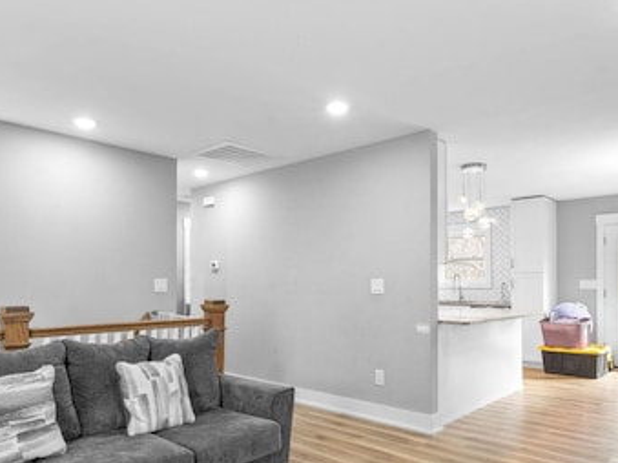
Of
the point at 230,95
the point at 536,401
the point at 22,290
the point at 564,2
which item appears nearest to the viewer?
the point at 564,2

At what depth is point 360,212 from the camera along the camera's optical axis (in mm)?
4808

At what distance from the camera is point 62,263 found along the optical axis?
4499mm

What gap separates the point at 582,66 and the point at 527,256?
4965mm

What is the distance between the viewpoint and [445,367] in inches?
170

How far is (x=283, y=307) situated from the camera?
544cm

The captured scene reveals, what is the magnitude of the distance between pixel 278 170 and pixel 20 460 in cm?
399

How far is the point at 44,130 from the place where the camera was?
4.50 metres

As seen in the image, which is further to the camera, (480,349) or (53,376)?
(480,349)

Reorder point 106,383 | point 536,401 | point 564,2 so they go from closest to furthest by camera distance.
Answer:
1. point 564,2
2. point 106,383
3. point 536,401

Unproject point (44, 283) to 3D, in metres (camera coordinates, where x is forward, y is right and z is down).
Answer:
(4.38, -2.31, 0.48)

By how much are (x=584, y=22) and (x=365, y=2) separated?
1115 millimetres

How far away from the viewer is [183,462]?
2451 millimetres

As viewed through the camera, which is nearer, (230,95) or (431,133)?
(230,95)

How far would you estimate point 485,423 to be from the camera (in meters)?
4.31

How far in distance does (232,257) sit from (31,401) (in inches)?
149

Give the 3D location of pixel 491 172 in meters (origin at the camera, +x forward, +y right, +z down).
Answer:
(5.90, 2.20, -0.68)

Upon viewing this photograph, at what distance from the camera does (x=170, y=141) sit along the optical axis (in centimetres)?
477

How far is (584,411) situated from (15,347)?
494 centimetres

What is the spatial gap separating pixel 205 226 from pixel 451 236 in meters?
4.29

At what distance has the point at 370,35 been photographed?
2715 millimetres

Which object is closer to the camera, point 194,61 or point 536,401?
point 194,61

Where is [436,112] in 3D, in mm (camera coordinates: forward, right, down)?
(3870, 997, -902)
